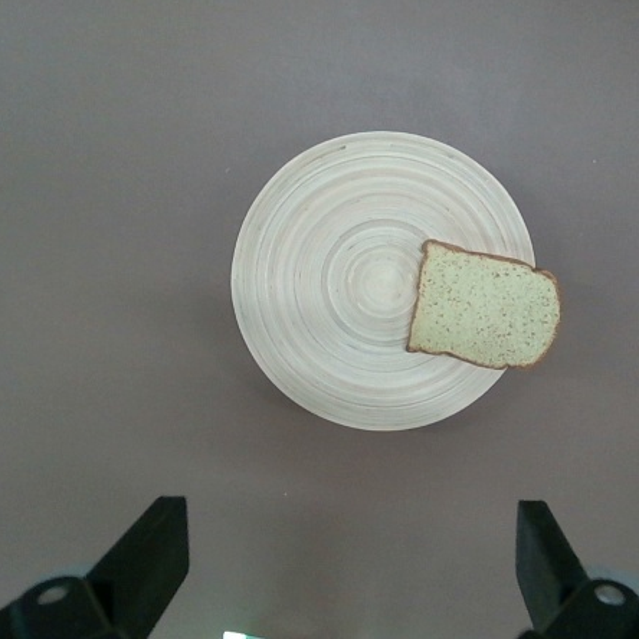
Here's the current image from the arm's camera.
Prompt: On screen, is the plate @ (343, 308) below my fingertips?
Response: no

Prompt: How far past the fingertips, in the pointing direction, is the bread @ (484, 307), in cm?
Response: 38.4 centimetres

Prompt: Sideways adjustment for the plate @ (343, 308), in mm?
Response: left by 39 millimetres

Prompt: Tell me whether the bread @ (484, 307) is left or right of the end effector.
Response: right

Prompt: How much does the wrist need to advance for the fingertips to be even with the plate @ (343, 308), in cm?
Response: 42.1 centimetres

